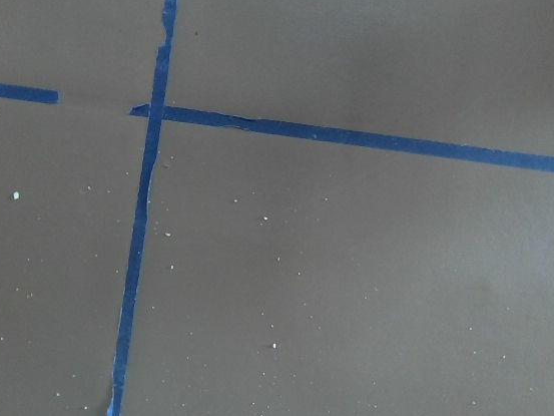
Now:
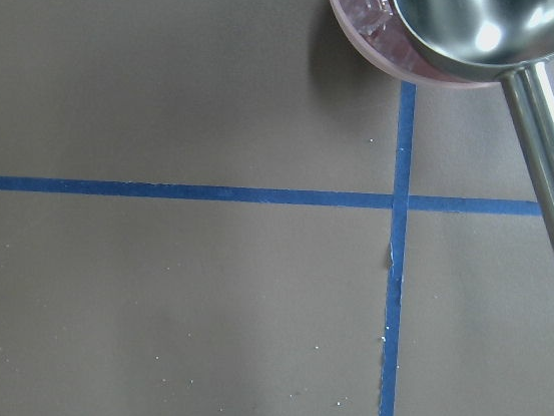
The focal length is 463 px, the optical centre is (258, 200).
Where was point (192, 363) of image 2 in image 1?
[507, 338]
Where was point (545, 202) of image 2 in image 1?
out of view
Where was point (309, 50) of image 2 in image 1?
out of view
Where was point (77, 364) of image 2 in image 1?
[384, 328]
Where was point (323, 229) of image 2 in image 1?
out of view
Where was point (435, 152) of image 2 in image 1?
out of view
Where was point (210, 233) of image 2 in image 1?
[544, 205]
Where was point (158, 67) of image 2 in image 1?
[509, 29]
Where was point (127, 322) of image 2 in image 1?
[443, 289]
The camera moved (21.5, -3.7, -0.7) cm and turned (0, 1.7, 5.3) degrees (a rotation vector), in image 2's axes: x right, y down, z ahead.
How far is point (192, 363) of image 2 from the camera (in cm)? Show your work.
Same point in image 1: (507, 338)
Lens distortion: small
Without the rotation = (507, 338) rotated by (0, -1.7, -5.3) degrees = (501, 313)
Disparity in x = 501 - 192 = 309 px
Pixels from centre = 501 - 258 = 243 px
Depth = (focal length * move right - pixels from centre * move ahead) / disparity = (463 * 21.5 - 243 * (-0.7)) / 309 = (9954.5 - (-170.1)) / 309 = 10124.6 / 309 = 32.8 cm
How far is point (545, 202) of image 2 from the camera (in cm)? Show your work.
Same point in image 1: out of view, so can't triangulate
Estimated depth ~ 20.9 cm
